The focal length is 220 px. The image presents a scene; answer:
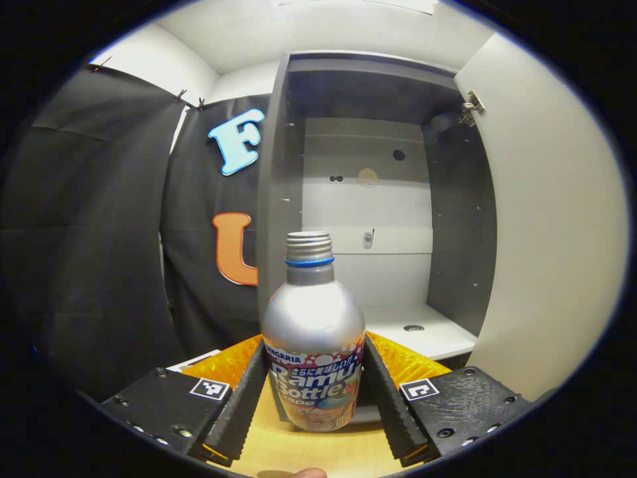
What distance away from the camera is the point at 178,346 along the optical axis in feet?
2.105

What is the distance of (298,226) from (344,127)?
0.363 meters

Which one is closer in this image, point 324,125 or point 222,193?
point 324,125

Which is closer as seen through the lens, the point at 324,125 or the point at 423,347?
the point at 423,347

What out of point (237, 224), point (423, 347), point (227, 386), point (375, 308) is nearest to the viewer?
point (227, 386)

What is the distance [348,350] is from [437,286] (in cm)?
45.2

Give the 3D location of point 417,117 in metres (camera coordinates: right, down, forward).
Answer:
(0.272, -0.387, 0.452)

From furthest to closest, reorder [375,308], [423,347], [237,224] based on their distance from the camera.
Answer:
[237,224], [375,308], [423,347]

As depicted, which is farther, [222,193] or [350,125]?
[222,193]

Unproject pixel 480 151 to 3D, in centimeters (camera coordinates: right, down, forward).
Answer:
(28.9, -18.0, 26.7)

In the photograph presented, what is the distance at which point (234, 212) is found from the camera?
0.712 metres

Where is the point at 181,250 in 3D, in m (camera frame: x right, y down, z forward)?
(-0.523, 0.048, 0.688)

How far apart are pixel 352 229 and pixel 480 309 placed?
0.345m

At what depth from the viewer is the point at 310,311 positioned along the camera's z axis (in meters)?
0.099

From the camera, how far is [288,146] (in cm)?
31.1

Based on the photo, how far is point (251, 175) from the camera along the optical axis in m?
0.729

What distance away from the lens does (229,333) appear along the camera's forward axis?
2.192 ft

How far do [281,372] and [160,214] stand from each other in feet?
2.879

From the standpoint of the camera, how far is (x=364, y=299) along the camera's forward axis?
0.489 meters

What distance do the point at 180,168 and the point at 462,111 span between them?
0.982 metres

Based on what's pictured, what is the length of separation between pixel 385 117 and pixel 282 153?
0.409 m

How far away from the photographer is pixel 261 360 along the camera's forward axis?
0.104 m

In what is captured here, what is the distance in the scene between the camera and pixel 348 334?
0.096 meters
